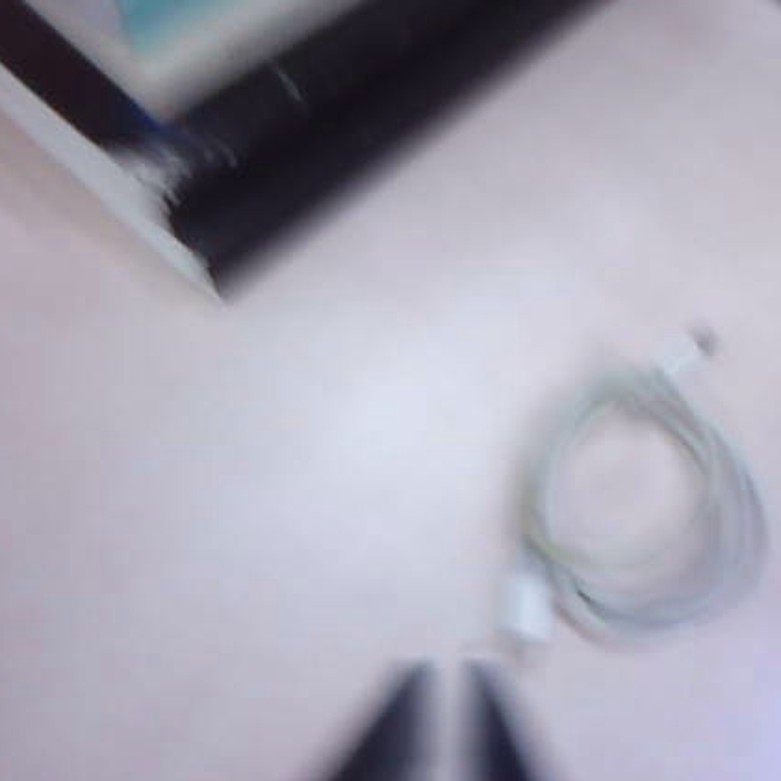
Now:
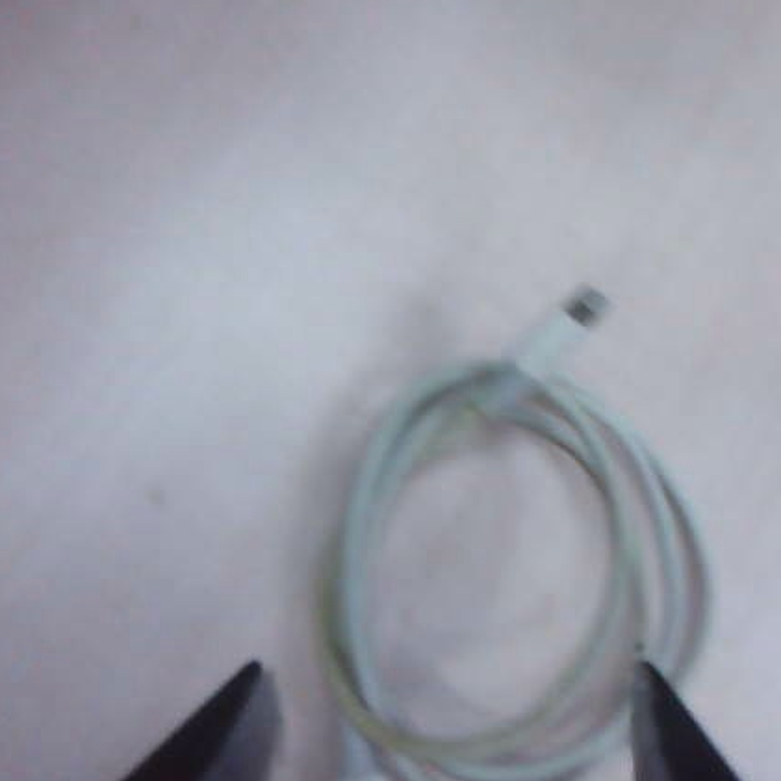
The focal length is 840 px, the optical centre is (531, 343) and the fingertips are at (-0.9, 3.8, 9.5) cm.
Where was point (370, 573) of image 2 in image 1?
[560, 480]
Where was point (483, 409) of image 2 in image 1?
[640, 397]
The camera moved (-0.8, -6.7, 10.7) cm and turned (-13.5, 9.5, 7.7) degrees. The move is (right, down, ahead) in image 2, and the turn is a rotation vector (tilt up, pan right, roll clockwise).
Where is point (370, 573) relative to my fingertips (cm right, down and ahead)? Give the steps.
Match in image 1: (560, 480)
Lens distortion: small
With the camera's turn undone = (560, 480) rotated by (13.5, -9.5, -7.7) degrees = (425, 285)
Parallax in y = 285 - 573 = -288 px
Pixels from centre = 285 - 343 = -58 px
Depth = (focal length * move down - pixels from centre * move ahead) / parallax = (840 * (-6.7) - (-58) * 10.7) / (-288) = (-5628 - (-620.6)) / (-288) = -5007.4 / (-288) = 17.4 cm
Right of the camera = (x - centre x) * depth / focal length = (370 - 531) * 17.4 / 840 = -3.3 cm
Down from the camera = (y - centre y) * depth / focal length = (573 - 343) * 17.4 / 840 = 4.8 cm
From the fingertips = (right, down, depth) - fingertips = (-3.3, 4.8, 17.4) - (-0.9, 3.8, 9.5) = (-2.4, 1.0, 7.9) cm
Is that point where the fingertips would close? no
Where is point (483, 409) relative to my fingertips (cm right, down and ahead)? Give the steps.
Match in image 1: (640, 397)
Lens distortion: small
With the camera's turn undone = (640, 397) rotated by (13.5, -9.5, -7.7) degrees = (493, 192)
Parallax in y = 192 - 409 = -217 px
Pixels from centre = 192 - 343 = -151 px
Depth = (focal length * move down - pixels from centre * move ahead) / parallax = (840 * (-6.7) - (-151) * 10.7) / (-217) = (-5628 - (-1615.7)) / (-217) = -4012.3 / (-217) = 18.5 cm
Right of the camera = (x - centre x) * depth / focal length = (483 - 531) * 18.5 / 840 = -1.1 cm
Down from the camera = (y - centre y) * depth / focal length = (409 - 343) * 18.5 / 840 = 1.5 cm
From the fingertips = (right, down, depth) - fingertips = (-1.1, 1.5, 18.5) - (-0.9, 3.8, 9.5) = (-0.2, -2.3, 9.0) cm
Is that point where the fingertips would close? no
